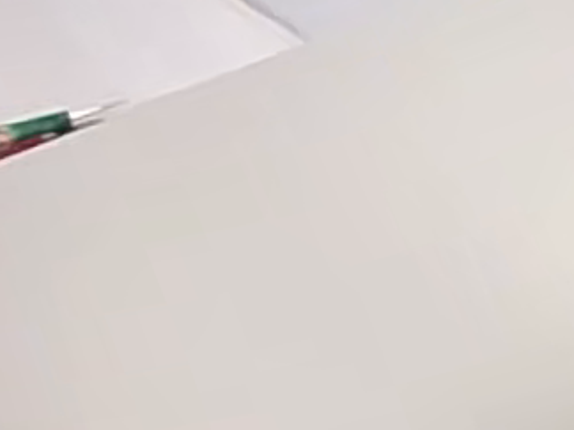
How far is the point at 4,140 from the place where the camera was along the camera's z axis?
2.849 feet

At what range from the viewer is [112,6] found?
3.616 ft

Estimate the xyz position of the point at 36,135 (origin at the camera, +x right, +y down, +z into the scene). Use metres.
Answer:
(-0.174, -0.055, 0.874)

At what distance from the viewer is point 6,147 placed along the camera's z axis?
33.92 inches

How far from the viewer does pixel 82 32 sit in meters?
1.118

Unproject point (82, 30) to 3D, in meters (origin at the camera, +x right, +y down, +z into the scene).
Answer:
(-0.182, -0.164, 1.118)

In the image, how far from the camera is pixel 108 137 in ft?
2.780

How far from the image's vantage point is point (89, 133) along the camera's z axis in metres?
0.848

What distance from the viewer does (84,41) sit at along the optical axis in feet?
3.698

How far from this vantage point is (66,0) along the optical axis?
1.105 meters

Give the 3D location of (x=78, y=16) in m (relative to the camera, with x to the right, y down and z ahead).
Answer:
(-0.184, -0.176, 1.115)

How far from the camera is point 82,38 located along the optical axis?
1.123 m

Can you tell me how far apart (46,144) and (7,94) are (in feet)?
1.087
